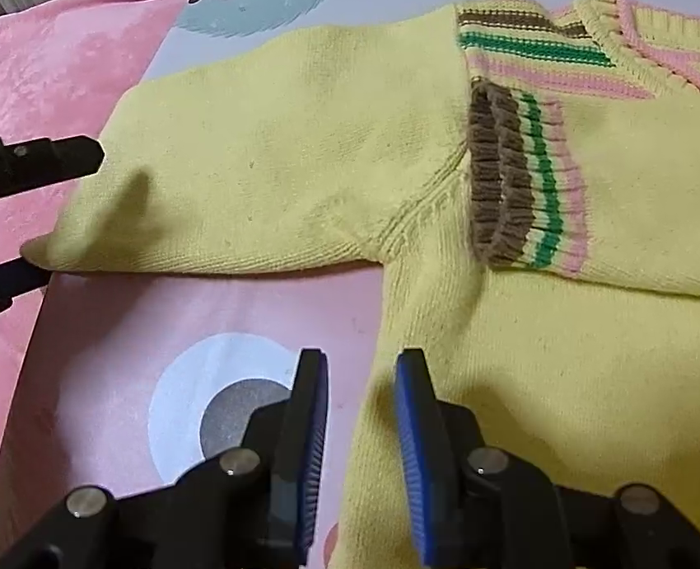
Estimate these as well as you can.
**Question:** Depth to the surface at column 108, row 251, please. Answer in cm. Answer in a sentence.
**Answer:** The surface at column 108, row 251 is at a depth of 20.1 cm.

**Question:** Tell me how far it is between the surface at column 108, row 251 and the surface at column 408, row 136. Answer in cm. Answer in a sentence.
**Answer:** Between the surface at column 108, row 251 and the surface at column 408, row 136, the distance is 13.5 cm.

**Question:** Which sits in front relative to the camera, the surface at column 645, row 394 or the surface at column 408, row 136? Answer in a sentence.
**Answer:** Looking at the surface at column 645, row 394 and the surface at column 408, row 136, the camera sits closer to the surface at column 645, row 394.

**Question:** What's the camera depth reading for the surface at column 489, row 421 (cm)? Answer in a sentence.
**Answer:** Along the camera's viewing axis, the surface at column 489, row 421 is 15.2 cm out.

**Question:** How far is the surface at column 44, row 240 from where the picture was taken (cm)? Answer in a sentence.
**Answer:** The estimated depth of the surface at column 44, row 240 from the camera is 21.9 cm.

**Question:** Which is more close to camera, the surface at column 378, row 407 or the surface at column 109, row 193? Answer in a sentence.
**Answer:** Looking at the surface at column 378, row 407 and the surface at column 109, row 193, the camera sits closer to the surface at column 378, row 407.

